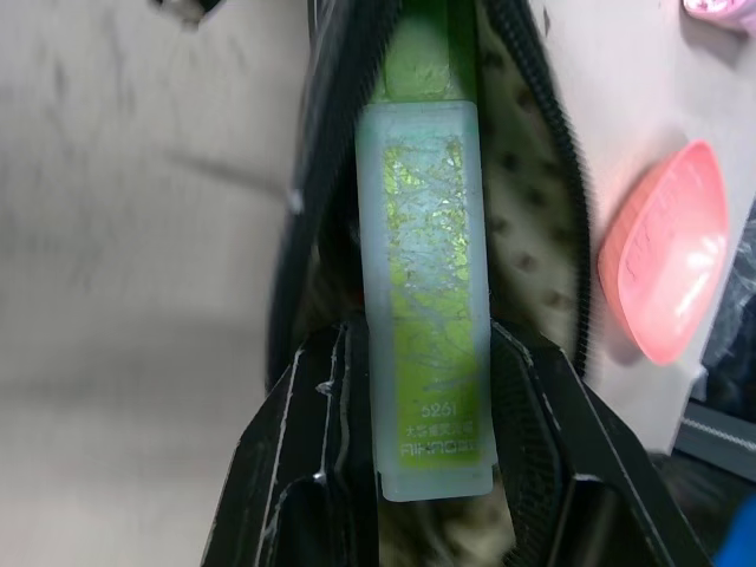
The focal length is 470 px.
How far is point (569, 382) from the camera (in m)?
0.071
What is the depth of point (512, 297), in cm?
11.0
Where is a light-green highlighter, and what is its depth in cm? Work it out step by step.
Position in the image: (428, 297)
Edge pixels: (360, 253), (485, 246)
Size in the image = sqrt((485 - 360)^2 + (253 - 246)^2) = 125 px
Real size: about 2.3 cm
Distance from the camera = focal length * real size / size in the image = 470 * 2.3 / 125 = 8.6 cm
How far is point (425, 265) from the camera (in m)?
0.087
